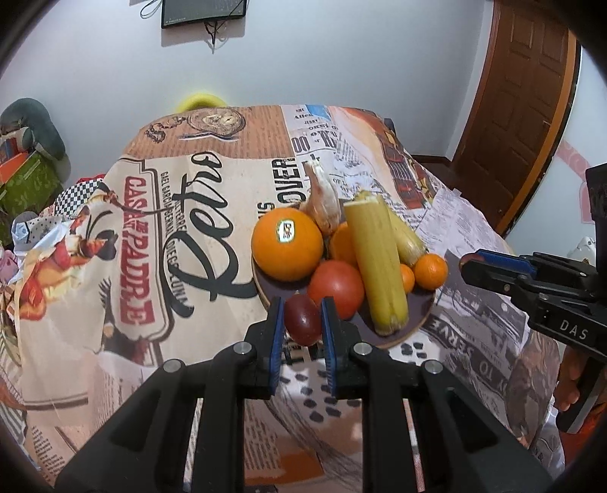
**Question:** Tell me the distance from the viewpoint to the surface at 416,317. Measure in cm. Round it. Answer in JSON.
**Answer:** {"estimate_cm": 19}

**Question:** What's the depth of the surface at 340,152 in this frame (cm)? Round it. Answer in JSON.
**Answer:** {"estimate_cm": 41}

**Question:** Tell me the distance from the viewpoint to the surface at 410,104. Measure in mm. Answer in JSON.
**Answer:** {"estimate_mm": 1356}

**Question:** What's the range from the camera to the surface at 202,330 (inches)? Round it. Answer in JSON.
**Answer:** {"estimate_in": 7}

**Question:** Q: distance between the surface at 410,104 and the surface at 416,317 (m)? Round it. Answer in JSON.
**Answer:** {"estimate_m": 1.73}

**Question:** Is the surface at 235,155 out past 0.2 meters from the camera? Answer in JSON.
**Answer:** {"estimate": true}

